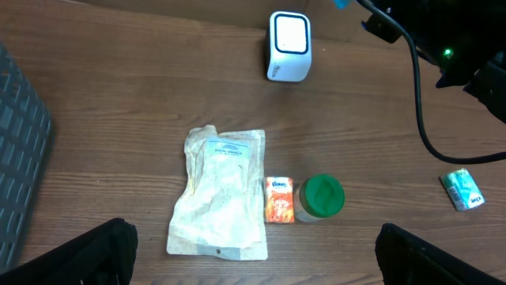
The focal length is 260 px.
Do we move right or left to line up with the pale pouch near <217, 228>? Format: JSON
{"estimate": "left"}
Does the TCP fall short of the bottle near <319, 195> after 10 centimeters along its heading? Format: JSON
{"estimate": true}
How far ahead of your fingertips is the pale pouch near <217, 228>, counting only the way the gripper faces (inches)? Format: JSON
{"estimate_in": 9.1}
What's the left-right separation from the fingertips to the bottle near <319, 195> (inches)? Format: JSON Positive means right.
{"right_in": 3.9}
